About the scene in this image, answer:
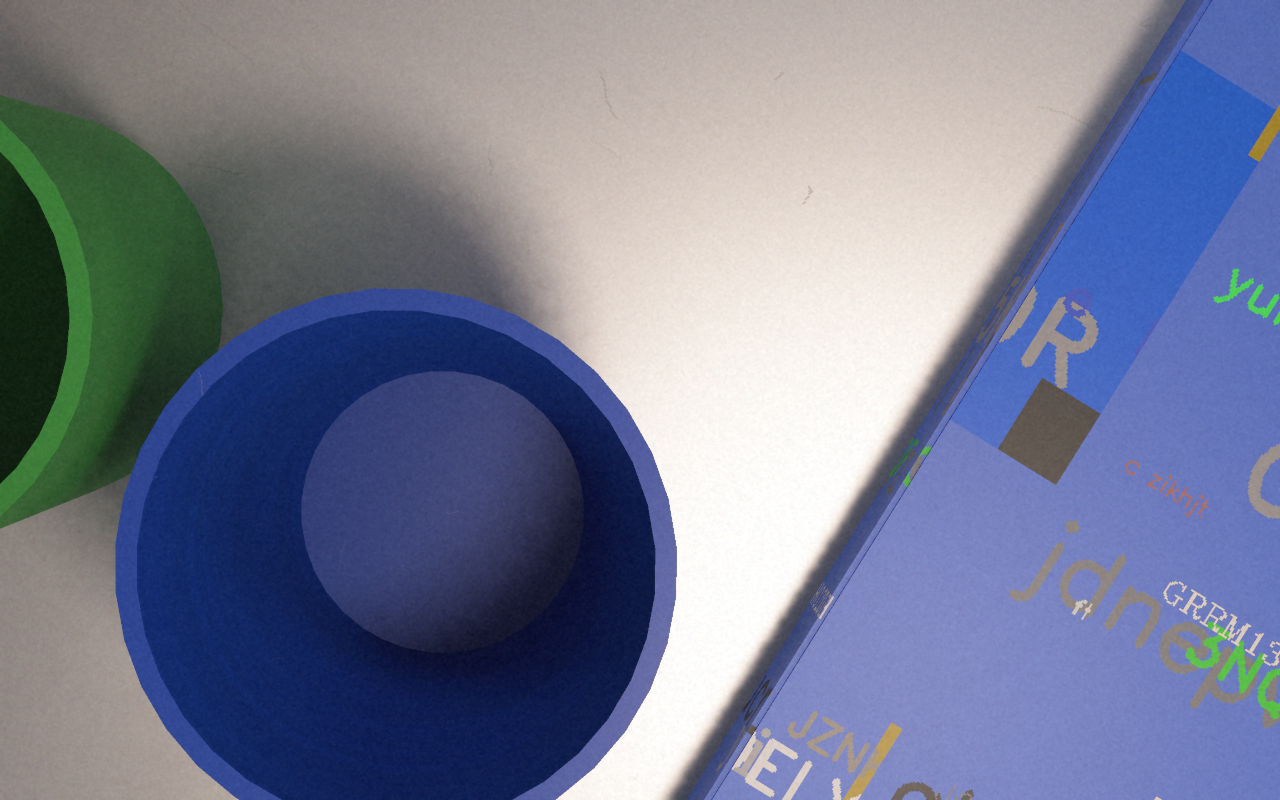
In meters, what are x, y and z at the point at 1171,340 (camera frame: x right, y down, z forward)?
(0.087, -0.010, 0.407)

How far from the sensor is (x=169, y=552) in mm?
356

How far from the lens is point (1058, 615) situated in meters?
0.41

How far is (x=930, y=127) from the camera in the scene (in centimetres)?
42.6

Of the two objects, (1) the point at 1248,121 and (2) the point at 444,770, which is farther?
(1) the point at 1248,121

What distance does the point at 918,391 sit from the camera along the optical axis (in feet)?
1.40

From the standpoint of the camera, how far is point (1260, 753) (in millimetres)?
411

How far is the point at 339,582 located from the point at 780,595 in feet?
0.25

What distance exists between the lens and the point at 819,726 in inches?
16.15

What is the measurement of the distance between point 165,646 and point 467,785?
4.8cm

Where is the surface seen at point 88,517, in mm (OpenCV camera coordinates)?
(-96, 20, 429)

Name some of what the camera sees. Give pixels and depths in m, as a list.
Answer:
- cup [396,557]: 0.425 m

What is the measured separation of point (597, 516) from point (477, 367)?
3.2 cm

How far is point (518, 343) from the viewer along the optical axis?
13.52 inches

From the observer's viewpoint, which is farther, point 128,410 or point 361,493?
point 361,493

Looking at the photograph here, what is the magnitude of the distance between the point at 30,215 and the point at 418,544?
8.7 centimetres

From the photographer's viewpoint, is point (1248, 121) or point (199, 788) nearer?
point (1248, 121)

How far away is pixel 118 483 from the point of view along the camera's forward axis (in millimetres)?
429
